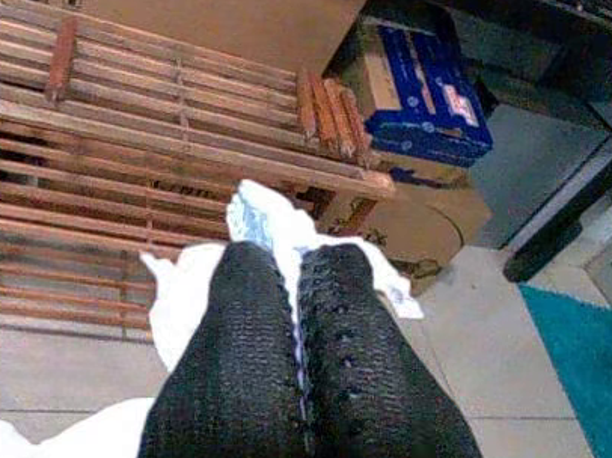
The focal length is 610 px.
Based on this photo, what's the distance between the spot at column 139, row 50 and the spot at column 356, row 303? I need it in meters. 0.833
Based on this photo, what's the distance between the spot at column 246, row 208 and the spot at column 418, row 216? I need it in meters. 1.126
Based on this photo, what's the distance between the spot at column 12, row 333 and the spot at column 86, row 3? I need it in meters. 0.529
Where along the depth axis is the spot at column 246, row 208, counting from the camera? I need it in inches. 4.5
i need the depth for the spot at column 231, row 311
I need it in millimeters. 73
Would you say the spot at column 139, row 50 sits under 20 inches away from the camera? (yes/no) No
